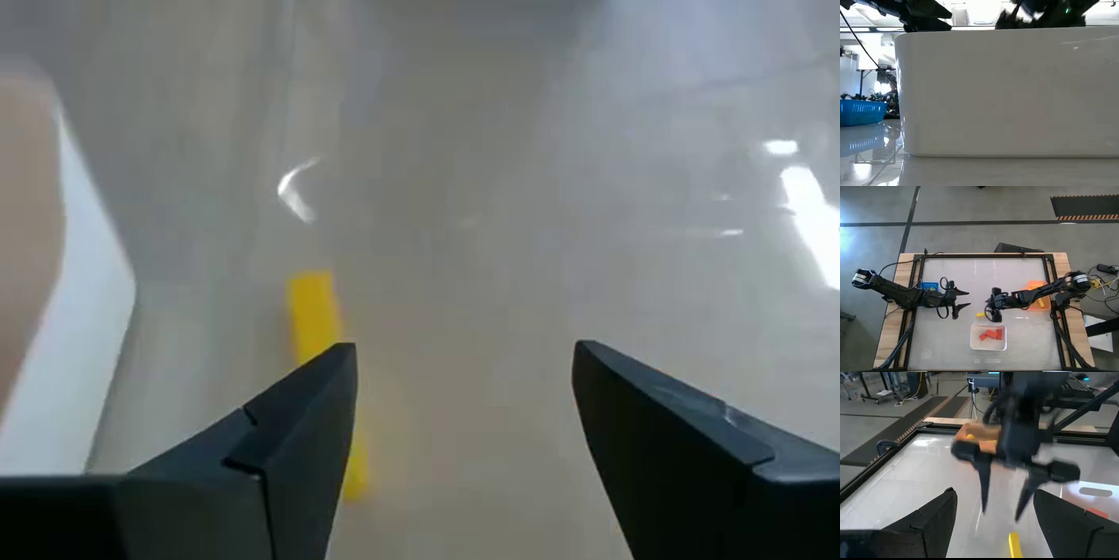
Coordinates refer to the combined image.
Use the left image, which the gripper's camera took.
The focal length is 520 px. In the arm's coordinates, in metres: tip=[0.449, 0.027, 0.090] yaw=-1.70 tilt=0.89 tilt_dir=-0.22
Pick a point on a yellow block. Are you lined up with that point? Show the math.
Yellow block: at (314, 319)
Where the gripper would land if lowered straight down: (430, 454)
Error right in the picture ≈ -0.043 m
Error up in the picture ≈ 0.038 m
Picture right, in the arm's axes = (cos(yaw), sin(yaw)) = (cos(-1.70), sin(-1.70)) = (-0.129, -0.992)
Picture up, in the arm's axes = (-sin(yaw), cos(yaw)) = (0.992, -0.129)
Move = error right × picture right + error up × picture up = -0.043 × (-0.129, -0.992) + 0.038 × (0.992, -0.129) = (0.043, 0.038) m
New position = tip + move = (0.449, 0.027) + (0.043, 0.038) = (0.492, 0.065) m
Distance to move = √(0.043² + 0.038²) = 0.057 m
Lined up (within 0.02 m)? 0.057 ≥ 0.02, so no
